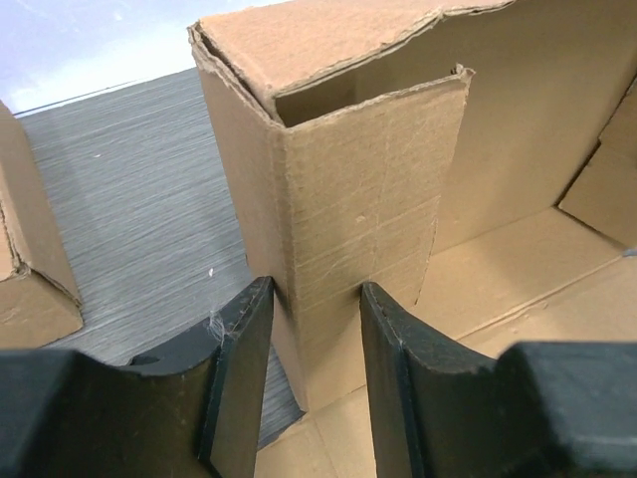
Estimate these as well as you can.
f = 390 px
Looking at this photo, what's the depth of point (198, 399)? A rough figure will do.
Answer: ~0.06 meters
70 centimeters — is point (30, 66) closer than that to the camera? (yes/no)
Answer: Yes
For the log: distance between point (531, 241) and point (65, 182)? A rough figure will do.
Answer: ~0.36 meters
